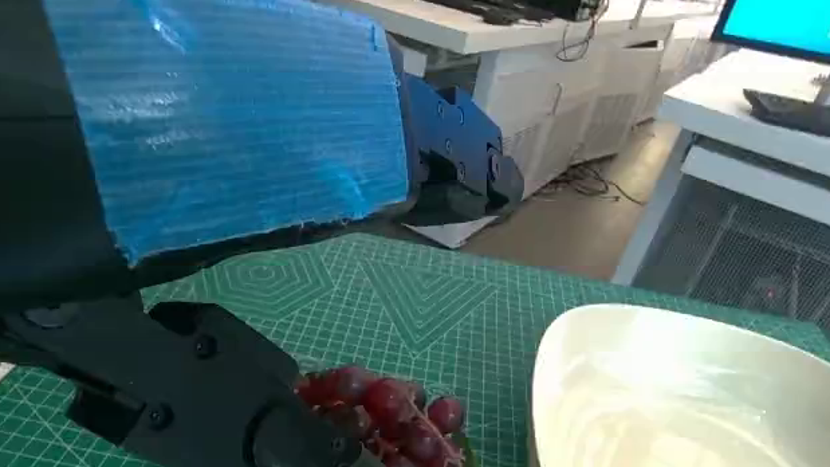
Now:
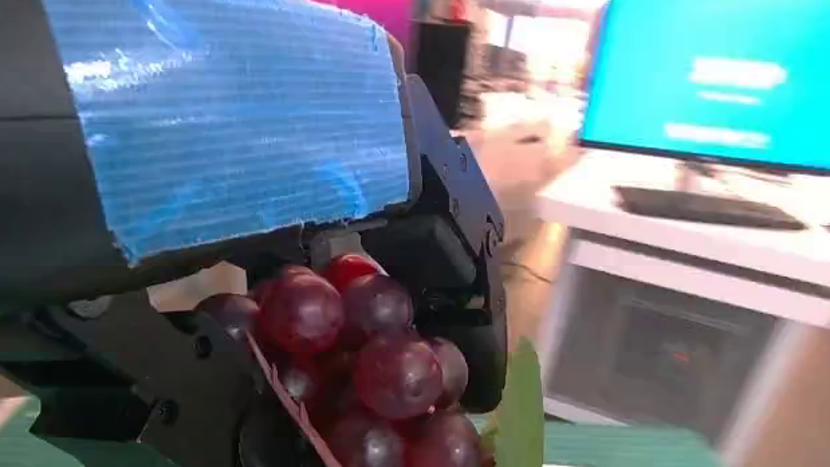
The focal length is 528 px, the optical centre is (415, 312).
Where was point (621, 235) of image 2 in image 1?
[745, 146]
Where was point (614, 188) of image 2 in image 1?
[748, 92]
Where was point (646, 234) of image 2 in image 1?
[775, 146]
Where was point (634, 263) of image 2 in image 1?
[753, 179]
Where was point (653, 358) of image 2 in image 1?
[747, 287]
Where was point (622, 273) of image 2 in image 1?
[737, 188]
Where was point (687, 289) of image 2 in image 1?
[807, 212]
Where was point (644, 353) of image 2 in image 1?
[738, 281]
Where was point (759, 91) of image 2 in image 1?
out of view
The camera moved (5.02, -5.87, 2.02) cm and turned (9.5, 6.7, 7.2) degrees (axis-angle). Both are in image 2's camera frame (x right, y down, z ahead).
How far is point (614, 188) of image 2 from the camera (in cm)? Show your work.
Match in image 1: (748, 92)
Lens distortion: small
Corrected for the turn = (748, 92) rotated by (-9.5, -6.7, -7.2) degrees = (631, 167)
Disparity in y = 167 − 188 = -21 px
Pixels from centre = 167 − 312 = -145 px
Depth = (focal length × move down − pixels from centre × move ahead) / disparity = (528 × (-5.87) − (-145) × 2.02) / (-21) = (-3099.36 − (-292.9)) / (-21) = -2806.46 / (-21) = 133.6 cm
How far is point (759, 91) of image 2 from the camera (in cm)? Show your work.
Match in image 1: out of view, so can't triangulate
Estimated depth ≈ 112.2 cm
